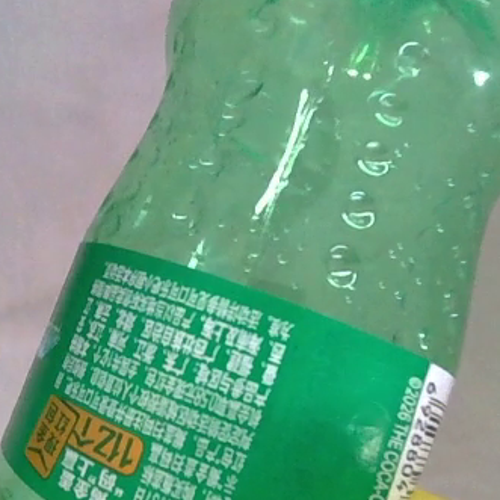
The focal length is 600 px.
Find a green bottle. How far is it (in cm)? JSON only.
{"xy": [206, 470], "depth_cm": 6.5}
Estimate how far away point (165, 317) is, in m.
0.069
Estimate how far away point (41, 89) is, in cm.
35.4
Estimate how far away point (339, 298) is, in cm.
6.8
